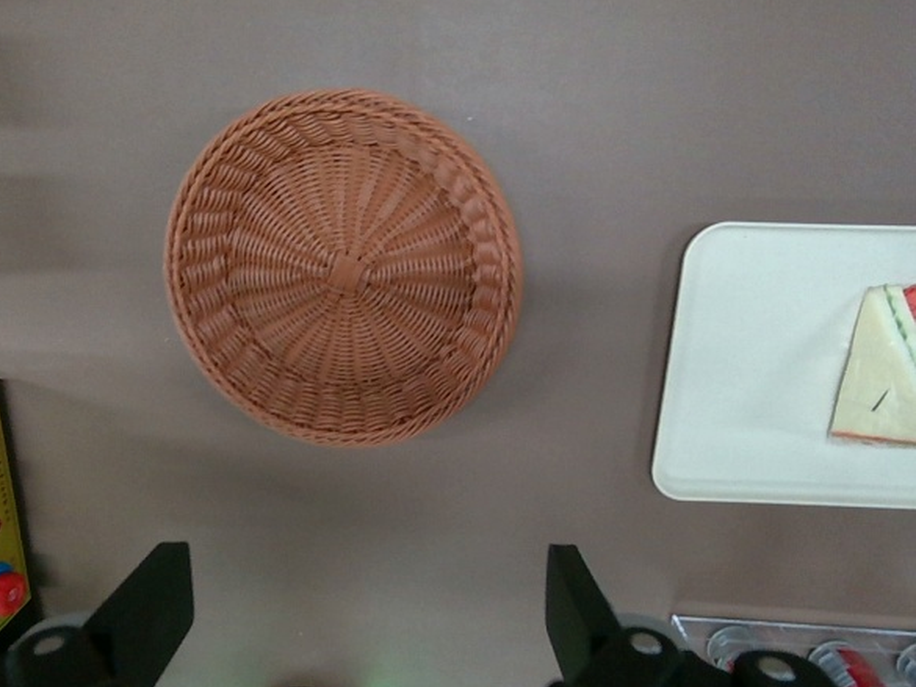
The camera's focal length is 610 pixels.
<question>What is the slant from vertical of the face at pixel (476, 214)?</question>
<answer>25 degrees</answer>
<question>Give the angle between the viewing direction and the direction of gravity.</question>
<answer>16 degrees</answer>
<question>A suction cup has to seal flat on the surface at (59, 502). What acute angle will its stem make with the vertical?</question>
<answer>0 degrees</answer>
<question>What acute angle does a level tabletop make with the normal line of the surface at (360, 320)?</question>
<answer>89 degrees</answer>
